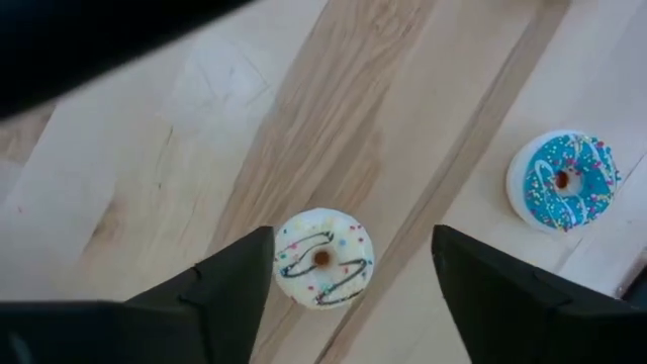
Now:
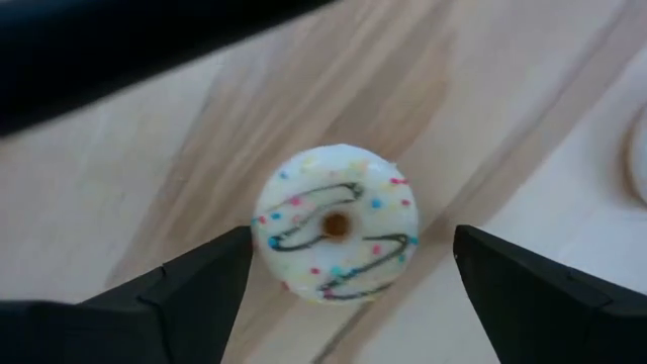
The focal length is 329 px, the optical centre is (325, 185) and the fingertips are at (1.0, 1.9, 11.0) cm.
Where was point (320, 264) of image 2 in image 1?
[314, 283]
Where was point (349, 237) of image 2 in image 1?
[330, 264]
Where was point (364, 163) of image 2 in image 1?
[332, 219]
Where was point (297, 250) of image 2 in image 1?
[298, 276]
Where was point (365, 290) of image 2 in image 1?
[343, 297]
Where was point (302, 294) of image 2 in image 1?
[305, 304]
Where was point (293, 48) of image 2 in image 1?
[284, 148]
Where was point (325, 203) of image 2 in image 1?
[311, 246]
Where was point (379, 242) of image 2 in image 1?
[348, 265]
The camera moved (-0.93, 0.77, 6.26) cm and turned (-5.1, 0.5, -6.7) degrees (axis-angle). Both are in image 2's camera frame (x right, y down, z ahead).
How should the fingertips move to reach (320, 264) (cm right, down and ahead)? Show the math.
Match in image 1: (314, 283)
Lens distortion: small
Corrected for the turn = (314, 283) rotated by (5.1, -0.5, 6.7) degrees = (302, 250)
Parallax in x = 302 - 320 = -18 px
Pixels from centre = 302 - 325 = -23 px
Depth = (focal length × move right - pixels from centre × move ahead) / parallax = (329 × (-0.93) - (-23) × 6.26) / (-18) = (-305.97 - (-143.98)) / (-18) = -161.99 / (-18) = 9.0 cm
Right of the camera = (x - centre x) × depth / focal length = (320 - 325) × 9.0 / 329 = -0.1 cm
Down from the camera = (y - centre y) × depth / focal length = (264 - 185) × 9.0 / 329 = 2.2 cm
Offset = (right, down, depth) - fingertips = (-0.1, 2.2, 9.0) - (1.0, 1.9, 11.0) = (-1.1, 0.3, -2.0) cm
Would closing now pinch that exact spot? yes
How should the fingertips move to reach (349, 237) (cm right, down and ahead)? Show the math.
Match in image 1: (330, 264)
Lens distortion: small
Corrected for the turn = (330, 264) rotated by (5.1, -0.5, 6.7) degrees = (320, 234)
Parallax in x = 320 - 349 = -29 px
Pixels from centre = 320 - 325 = -5 px
Depth = (focal length × move right - pixels from centre × move ahead) / parallax = (329 × (-0.93) - (-5) × 6.26) / (-29) = (-305.97 - (-31.3)) / (-29) = -274.67 / (-29) = 9.5 cm
Right of the camera = (x - centre x) × depth / focal length = (349 - 325) × 9.5 / 329 = 0.7 cm
Down from the camera = (y - centre y) × depth / focal length = (237 - 185) × 9.5 / 329 = 1.5 cm
Offset = (right, down, depth) - fingertips = (0.7, 1.5, 9.5) - (1.0, 1.9, 11.0) = (-0.3, -0.4, -1.5) cm
Would closing now pinch that exact spot? yes
